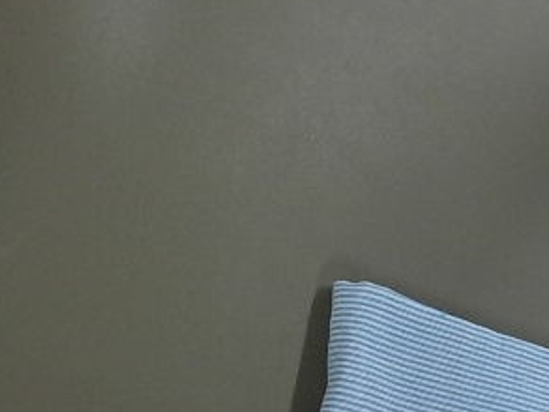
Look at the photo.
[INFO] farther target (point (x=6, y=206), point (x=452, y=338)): point (x=452, y=338)
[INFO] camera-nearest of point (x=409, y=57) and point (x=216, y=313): point (x=216, y=313)
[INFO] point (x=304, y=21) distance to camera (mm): 373
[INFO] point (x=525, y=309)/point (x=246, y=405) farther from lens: point (x=525, y=309)
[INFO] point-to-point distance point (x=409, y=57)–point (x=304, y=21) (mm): 55
